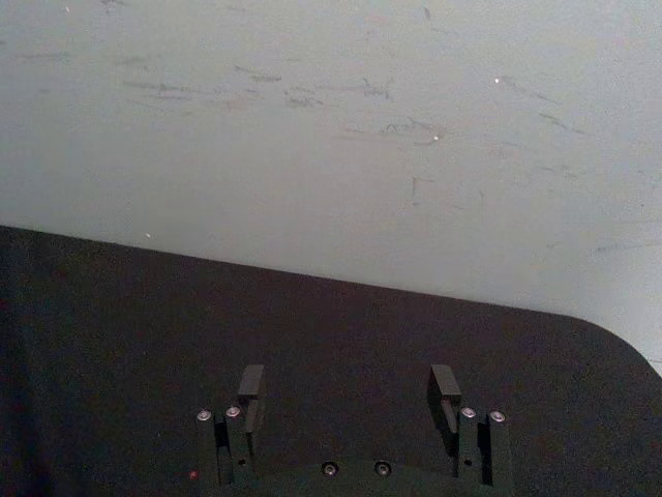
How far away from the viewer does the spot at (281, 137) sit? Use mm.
355 millimetres
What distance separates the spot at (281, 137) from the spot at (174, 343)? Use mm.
192 millimetres
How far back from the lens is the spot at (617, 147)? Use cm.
33.8 centimetres
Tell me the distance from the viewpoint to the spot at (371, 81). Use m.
0.327 metres
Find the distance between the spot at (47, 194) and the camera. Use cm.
40.1 centimetres
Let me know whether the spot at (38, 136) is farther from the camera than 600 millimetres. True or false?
false
